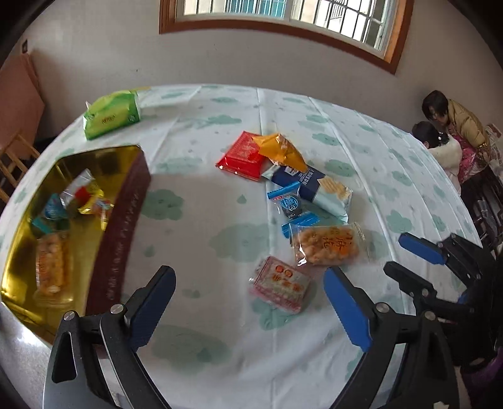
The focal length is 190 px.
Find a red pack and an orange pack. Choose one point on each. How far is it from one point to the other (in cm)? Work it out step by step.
Red pack: pixel (244, 156), depth ≈ 26.3 cm
Orange pack: pixel (280, 149), depth ≈ 23.9 cm
Gap in the image plane ≈ 4.7 cm
Depth gap = 26.3 - 23.9 = 2.4 cm
Straight-line distance = √(gap in the image plane² + depth gap²) = √(4.7² + 2.4²) = 5.3 cm
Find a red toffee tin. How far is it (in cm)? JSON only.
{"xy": [126, 226], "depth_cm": 16.8}
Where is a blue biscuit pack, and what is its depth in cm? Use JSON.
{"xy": [317, 189], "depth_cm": 23.5}
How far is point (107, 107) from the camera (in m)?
0.278
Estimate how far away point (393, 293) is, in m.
0.173
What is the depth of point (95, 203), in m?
0.175
